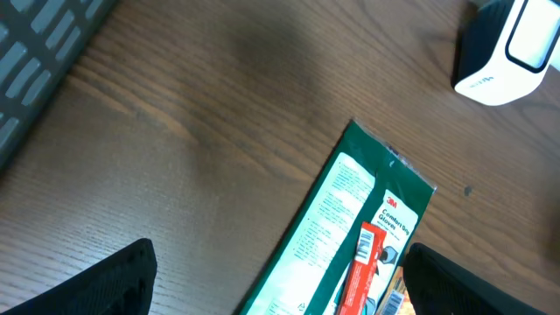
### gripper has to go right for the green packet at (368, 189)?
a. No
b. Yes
b

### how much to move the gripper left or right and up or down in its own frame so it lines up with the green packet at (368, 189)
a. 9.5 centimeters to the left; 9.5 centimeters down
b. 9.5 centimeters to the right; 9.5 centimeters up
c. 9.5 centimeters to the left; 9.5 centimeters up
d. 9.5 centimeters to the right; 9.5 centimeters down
d

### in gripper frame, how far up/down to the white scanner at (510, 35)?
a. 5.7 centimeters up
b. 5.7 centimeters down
a

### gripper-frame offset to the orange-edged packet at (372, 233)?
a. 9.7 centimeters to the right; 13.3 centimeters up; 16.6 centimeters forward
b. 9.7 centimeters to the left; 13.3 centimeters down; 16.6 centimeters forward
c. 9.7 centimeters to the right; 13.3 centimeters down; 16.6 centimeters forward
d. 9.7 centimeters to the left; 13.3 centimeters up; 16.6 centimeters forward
c

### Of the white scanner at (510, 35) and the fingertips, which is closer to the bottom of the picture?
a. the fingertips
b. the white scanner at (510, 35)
a

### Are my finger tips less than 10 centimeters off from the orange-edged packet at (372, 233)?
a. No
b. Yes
a

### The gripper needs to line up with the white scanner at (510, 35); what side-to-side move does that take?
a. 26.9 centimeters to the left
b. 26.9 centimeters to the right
b

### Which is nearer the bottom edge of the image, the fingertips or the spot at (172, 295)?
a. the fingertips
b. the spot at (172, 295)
b

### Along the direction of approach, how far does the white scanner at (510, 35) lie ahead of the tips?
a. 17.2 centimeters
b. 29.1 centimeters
b

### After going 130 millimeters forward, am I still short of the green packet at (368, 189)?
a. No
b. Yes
b

